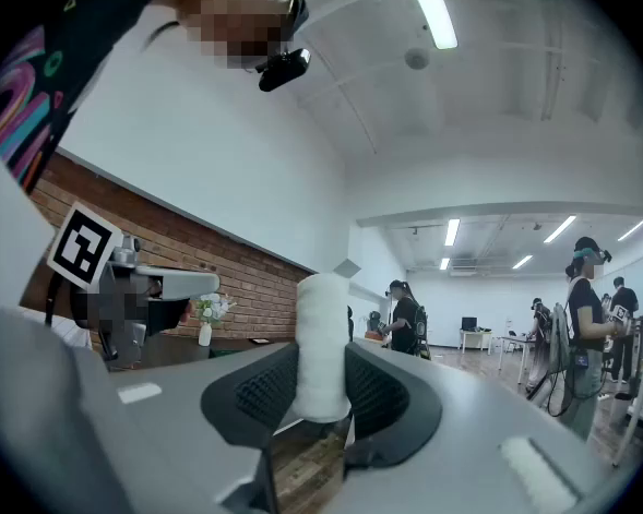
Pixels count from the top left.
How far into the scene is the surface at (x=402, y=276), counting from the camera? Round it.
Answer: 5.1 meters
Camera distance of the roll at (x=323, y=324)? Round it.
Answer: 0.1 meters
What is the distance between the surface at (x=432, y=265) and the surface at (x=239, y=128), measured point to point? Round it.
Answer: 5.6 meters
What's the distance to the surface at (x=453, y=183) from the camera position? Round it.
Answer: 1.3 meters
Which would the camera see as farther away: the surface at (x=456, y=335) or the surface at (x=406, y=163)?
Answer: the surface at (x=456, y=335)
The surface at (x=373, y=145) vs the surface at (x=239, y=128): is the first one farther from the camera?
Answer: yes
